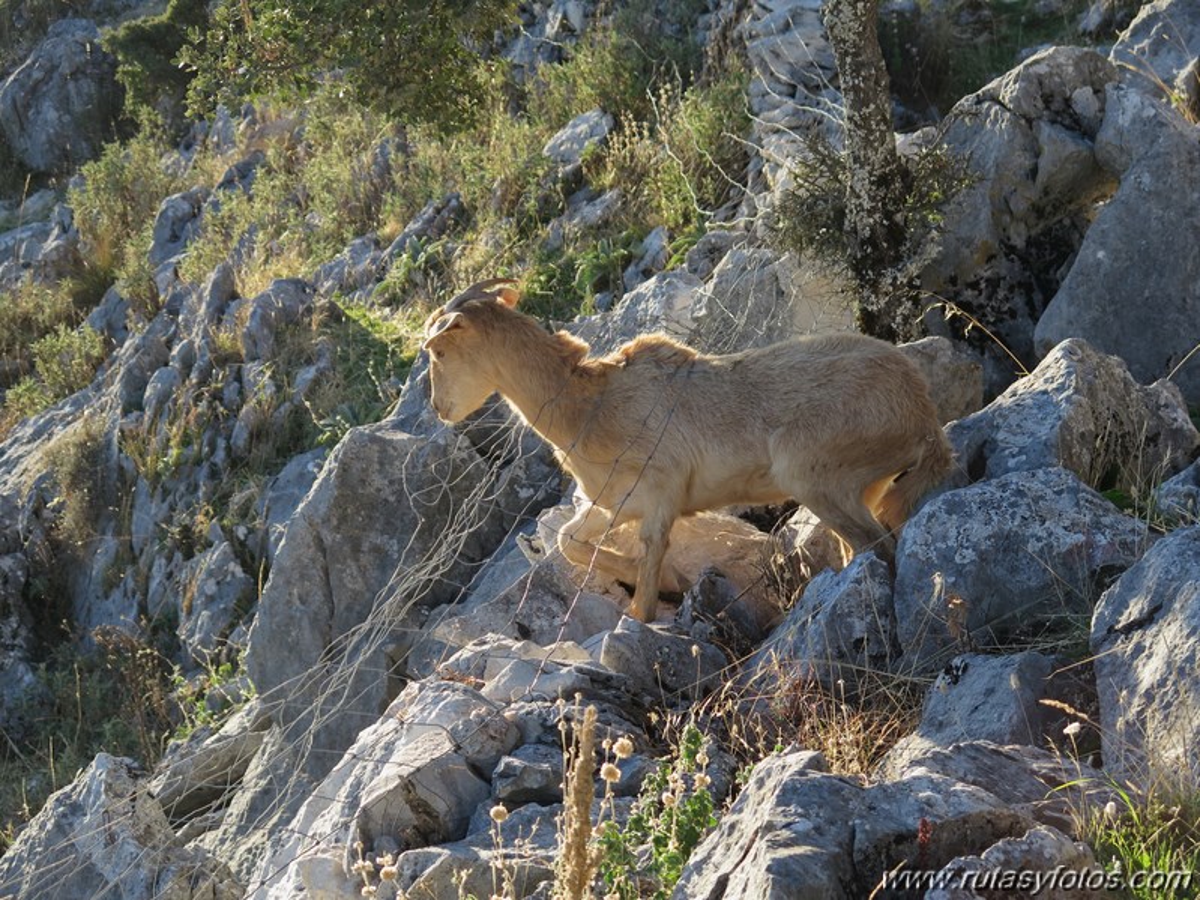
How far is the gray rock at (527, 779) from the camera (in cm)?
524.6
